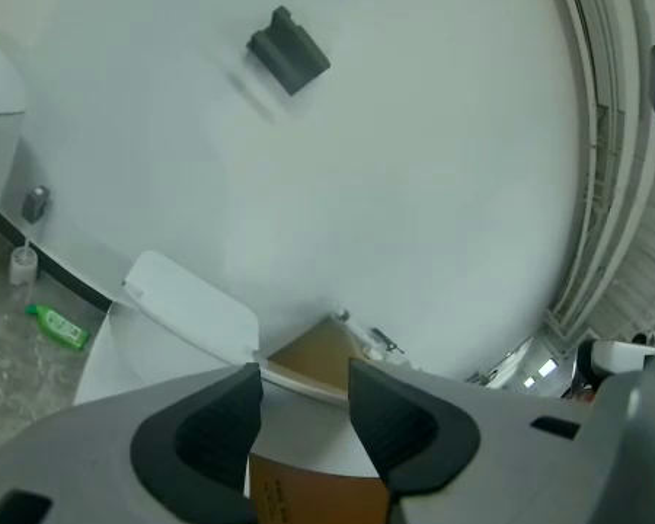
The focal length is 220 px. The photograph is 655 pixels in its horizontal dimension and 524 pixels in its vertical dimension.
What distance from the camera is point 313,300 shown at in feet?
2.892

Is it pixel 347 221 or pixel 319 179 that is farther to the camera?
pixel 347 221

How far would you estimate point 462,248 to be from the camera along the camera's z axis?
98.8 centimetres

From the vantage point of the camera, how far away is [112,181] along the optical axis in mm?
408

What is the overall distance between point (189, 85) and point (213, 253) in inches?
18.72

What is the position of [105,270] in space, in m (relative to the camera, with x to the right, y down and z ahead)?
(-0.738, 0.033, 0.526)

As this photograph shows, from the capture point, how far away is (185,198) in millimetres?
512

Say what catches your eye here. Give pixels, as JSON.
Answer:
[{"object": "brown box", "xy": [316, 508]}]

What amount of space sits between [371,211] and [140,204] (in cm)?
71.0

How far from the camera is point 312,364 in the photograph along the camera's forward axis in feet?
2.799

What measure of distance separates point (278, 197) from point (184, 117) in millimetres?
327

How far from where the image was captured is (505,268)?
1267 millimetres

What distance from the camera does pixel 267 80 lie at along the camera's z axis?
16.59 inches

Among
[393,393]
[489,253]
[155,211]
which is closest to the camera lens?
[393,393]

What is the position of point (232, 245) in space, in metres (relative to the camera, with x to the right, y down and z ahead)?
(-0.292, -0.051, 0.634)

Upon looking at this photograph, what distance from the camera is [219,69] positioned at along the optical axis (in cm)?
37.0

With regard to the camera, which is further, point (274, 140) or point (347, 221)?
point (347, 221)

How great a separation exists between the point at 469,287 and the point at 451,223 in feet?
1.882
